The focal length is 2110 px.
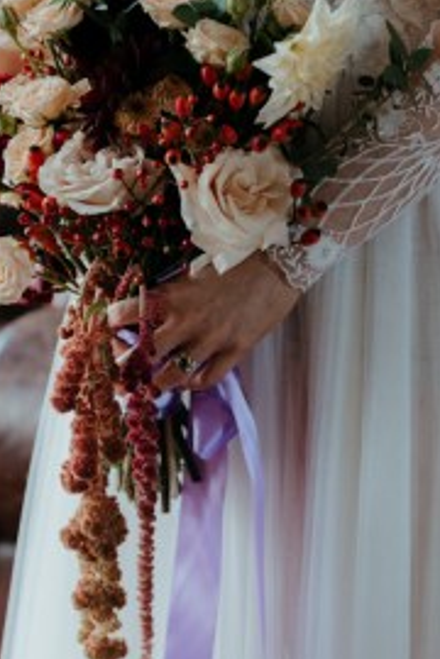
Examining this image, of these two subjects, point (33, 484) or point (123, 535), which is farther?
point (33, 484)

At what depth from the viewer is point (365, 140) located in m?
1.71

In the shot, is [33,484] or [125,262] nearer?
[125,262]

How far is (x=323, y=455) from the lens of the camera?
5.97 ft

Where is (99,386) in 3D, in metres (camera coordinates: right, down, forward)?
(-0.10, 0.05, 1.67)

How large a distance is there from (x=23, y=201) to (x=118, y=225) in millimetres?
89

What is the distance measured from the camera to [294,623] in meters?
1.85

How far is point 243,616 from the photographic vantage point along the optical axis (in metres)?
1.87

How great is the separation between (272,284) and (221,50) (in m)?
0.21

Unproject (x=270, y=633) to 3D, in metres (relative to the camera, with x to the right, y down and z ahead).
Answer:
(0.04, 0.27, 1.85)

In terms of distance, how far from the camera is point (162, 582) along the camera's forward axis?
193 centimetres

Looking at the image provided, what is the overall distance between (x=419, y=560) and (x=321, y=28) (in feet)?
1.63

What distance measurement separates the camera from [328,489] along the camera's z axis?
182 centimetres

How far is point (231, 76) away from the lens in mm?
1601

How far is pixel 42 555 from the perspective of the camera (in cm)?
199

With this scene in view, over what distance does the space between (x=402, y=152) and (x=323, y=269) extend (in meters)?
0.11

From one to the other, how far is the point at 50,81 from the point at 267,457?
42cm

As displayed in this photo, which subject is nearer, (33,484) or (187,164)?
(187,164)

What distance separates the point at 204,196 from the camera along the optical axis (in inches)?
62.0

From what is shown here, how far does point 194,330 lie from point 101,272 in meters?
0.09

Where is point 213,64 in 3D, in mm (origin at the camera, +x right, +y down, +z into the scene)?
(-5, -201, 1599)
